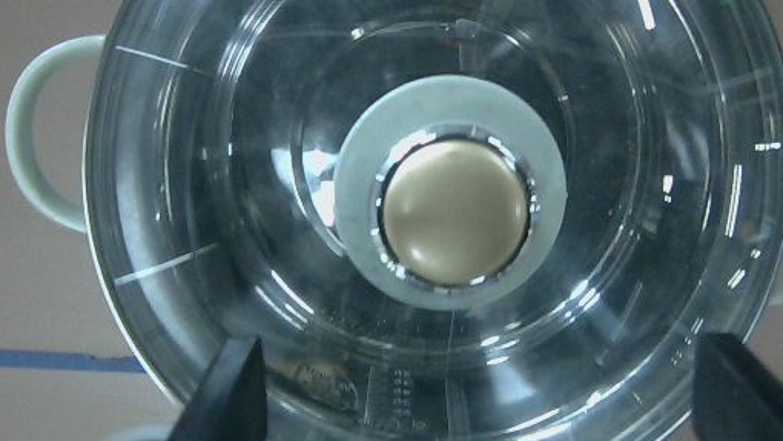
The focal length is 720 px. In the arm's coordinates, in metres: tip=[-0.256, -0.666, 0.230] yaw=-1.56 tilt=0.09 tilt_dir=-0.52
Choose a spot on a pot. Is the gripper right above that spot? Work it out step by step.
Pot: pixel (441, 116)
Going straight down, the gripper lands at: (464, 307)
Offset right in the picture ≈ -0.005 m
Offset up in the picture ≈ 0.051 m
Picture right, in the arm's axes = (cos(yaw), sin(yaw)) = (cos(-1.56), sin(-1.56)) = (0.011, -1.000)
Picture up, in the arm's axes = (-sin(yaw), cos(yaw)) = (1.000, 0.011)
Move = offset right · picture right + offset up · picture up = -0.005 · (0.011, -1.000) + 0.051 · (1.000, 0.011) = (0.051, 0.006) m
New position = tip + move = (-0.256, -0.666) + (0.051, 0.006) = (-0.205, -0.660) m
Distance to move = √(0.051² + 0.006²) = 0.051 m
Lined up (within 0.02 m)? 0.051 ≥ 0.02, so no
